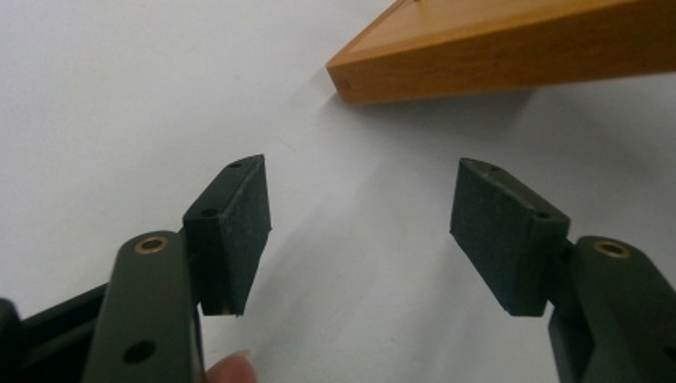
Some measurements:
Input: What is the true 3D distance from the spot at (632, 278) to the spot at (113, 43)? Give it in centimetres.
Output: My estimate is 22.2 cm.
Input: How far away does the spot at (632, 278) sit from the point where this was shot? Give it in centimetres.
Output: Approximately 6.0 cm.
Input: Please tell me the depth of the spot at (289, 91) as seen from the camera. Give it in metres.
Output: It's 0.168 m away.
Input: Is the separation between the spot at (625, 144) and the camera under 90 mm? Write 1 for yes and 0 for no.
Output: 0
